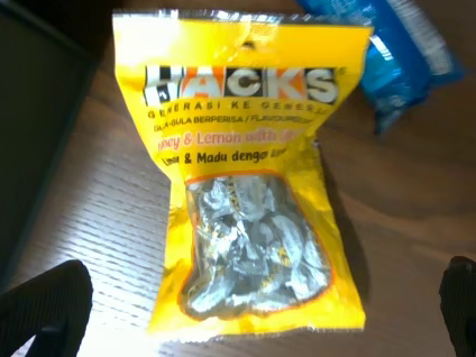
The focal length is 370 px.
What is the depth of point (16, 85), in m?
0.141
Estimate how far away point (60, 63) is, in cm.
16.3
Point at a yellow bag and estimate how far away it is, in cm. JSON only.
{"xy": [237, 80], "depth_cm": 16.2}
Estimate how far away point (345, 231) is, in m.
0.205
